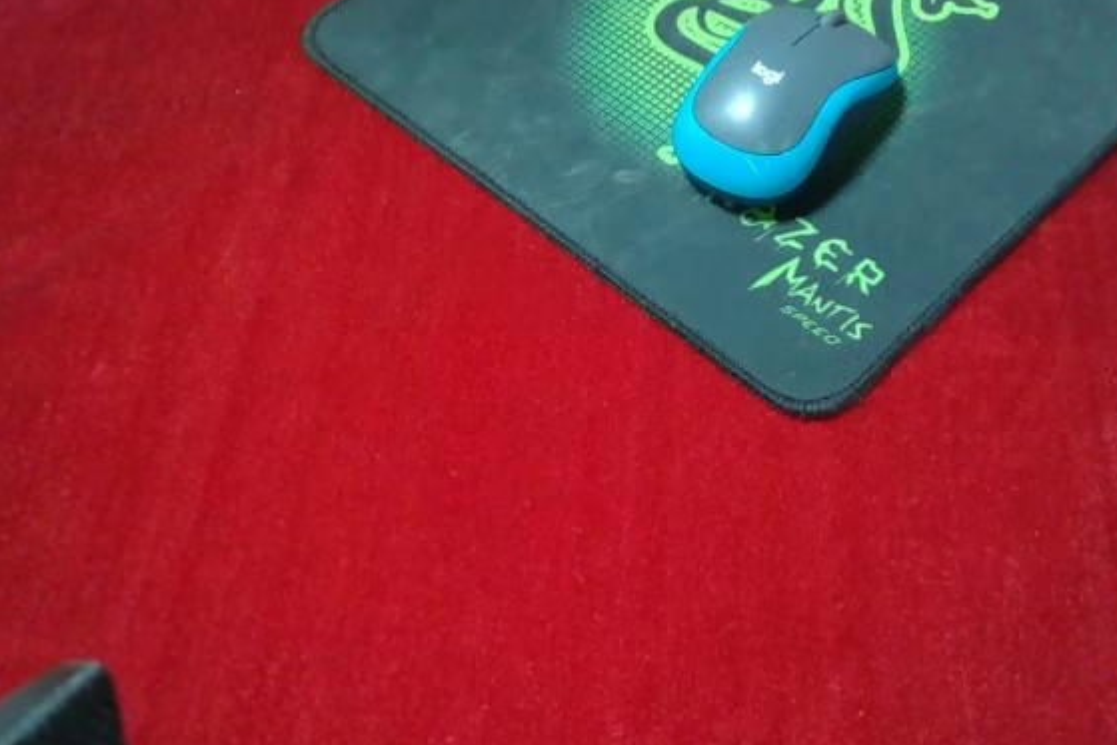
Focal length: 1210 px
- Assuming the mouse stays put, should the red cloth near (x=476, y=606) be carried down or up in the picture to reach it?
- Up
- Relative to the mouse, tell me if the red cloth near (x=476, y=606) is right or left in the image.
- Left
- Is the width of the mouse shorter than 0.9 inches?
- No
